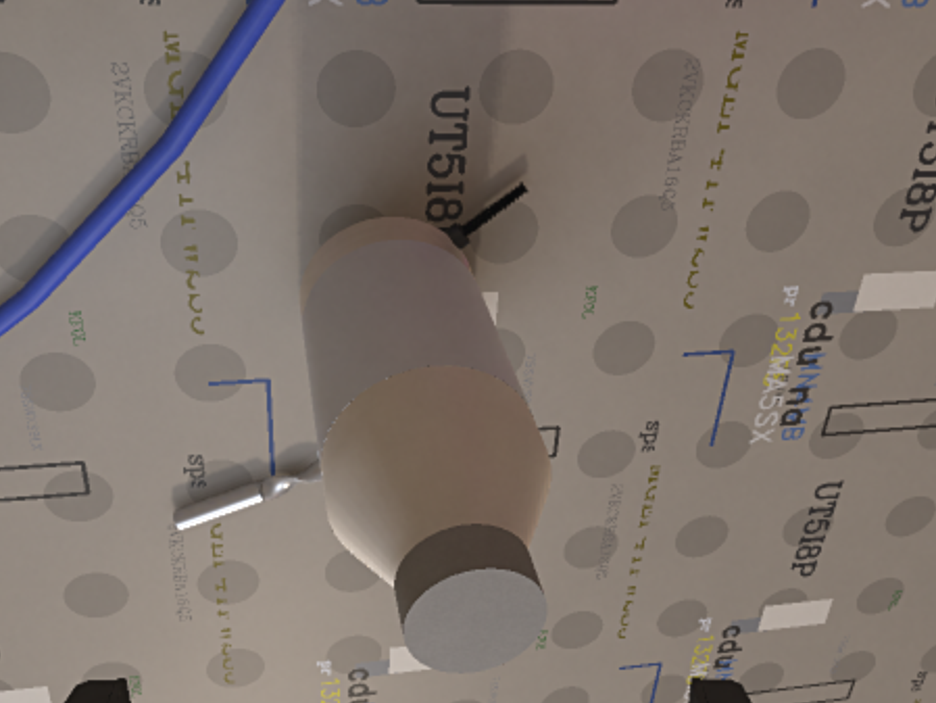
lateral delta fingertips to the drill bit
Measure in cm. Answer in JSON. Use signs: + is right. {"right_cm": -6.5}
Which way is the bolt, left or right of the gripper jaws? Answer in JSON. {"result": "right"}
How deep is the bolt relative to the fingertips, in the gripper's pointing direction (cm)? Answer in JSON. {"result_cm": 17.9}
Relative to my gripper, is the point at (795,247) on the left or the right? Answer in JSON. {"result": "right"}
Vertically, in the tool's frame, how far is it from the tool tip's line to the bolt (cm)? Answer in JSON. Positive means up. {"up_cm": 1.0}
